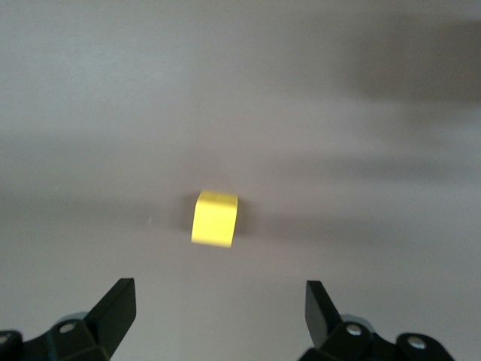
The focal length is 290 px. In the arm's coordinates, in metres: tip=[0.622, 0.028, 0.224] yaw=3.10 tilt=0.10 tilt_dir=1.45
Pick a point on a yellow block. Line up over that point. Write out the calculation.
Yellow block: at (216, 208)
Where the gripper would land: (233, 189)
Error right in the image: about -0.021 m
Error up in the image: about -0.012 m
Image right, in the arm's axes = (cos(yaw), sin(yaw)) = (cos(3.10), sin(3.10)) = (-0.999, 0.042)
Image up, in the arm's axes = (-sin(yaw), cos(yaw)) = (-0.042, -0.999)
Move = error right * image right + error up * image up = -0.021 * (-0.999, 0.042) + (-0.012) * (-0.042, -0.999) = (0.021, 0.011) m
New position = tip + move = (0.622, 0.028) + (0.021, 0.011) = (0.643, 0.039) m
Distance to move = sqrt(0.021^2 + 0.011^2) = 0.024 m
Lined up before the move (within 0.02 m)? 0.024 >= 0.02, so no
